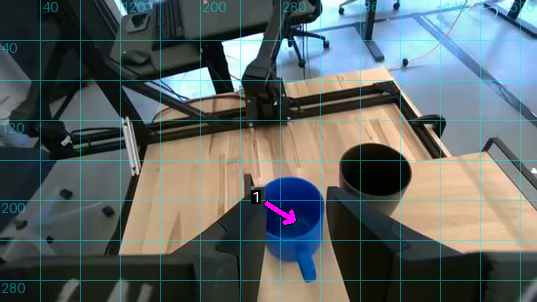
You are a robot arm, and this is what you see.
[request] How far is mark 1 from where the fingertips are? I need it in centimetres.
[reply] Approximately 30.4 centimetres.
